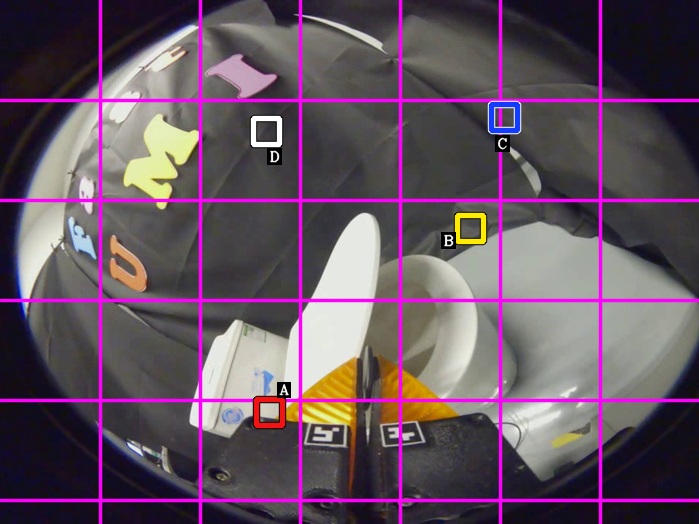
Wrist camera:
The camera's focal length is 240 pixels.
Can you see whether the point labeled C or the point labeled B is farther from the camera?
The point labeled B

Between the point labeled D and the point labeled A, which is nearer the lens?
The point labeled A

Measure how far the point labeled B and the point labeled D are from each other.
944 mm

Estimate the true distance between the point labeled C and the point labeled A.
1047 mm

